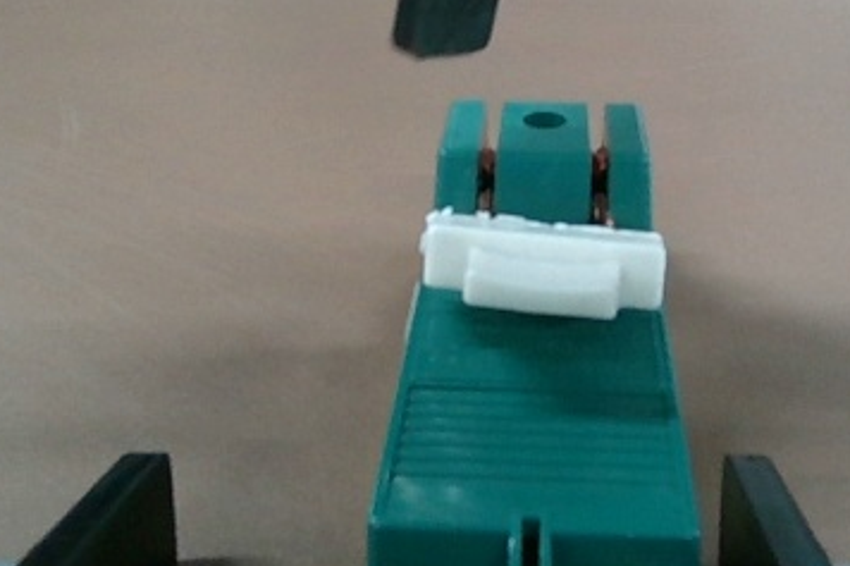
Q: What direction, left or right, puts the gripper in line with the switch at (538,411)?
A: right
